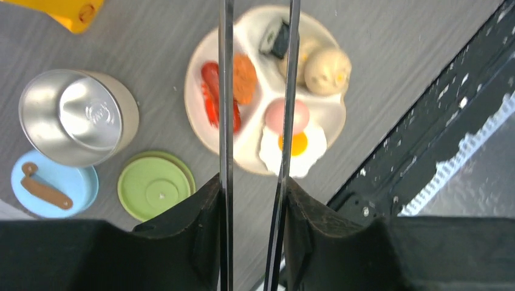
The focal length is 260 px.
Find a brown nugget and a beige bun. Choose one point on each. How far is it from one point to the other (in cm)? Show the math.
Brown nugget: pixel (245, 76), depth: about 30.3 cm
Beige bun: pixel (328, 70), depth: about 29.6 cm
Offset across the image: about 9.4 cm
Depth offset = 30.3 - 29.6 = 0.7 cm
Total distance = sqrt(offset across the image^2 + depth offset^2) = sqrt(9.4^2 + 0.7^2) = 9.4 cm
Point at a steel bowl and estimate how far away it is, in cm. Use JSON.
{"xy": [73, 115], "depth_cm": 35.6}
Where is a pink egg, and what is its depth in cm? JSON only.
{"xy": [273, 115], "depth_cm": 32.3}
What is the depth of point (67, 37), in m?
0.340
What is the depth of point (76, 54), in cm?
34.6
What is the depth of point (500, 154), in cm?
41.0
